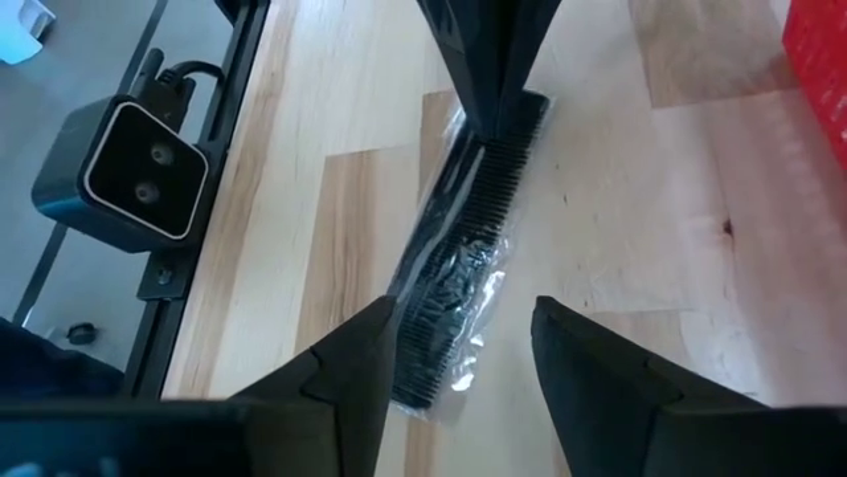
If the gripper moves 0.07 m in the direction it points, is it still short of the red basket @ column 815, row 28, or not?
No.
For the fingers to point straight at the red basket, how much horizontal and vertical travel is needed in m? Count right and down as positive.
(0.106, -0.070)
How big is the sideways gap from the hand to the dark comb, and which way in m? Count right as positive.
-0.001
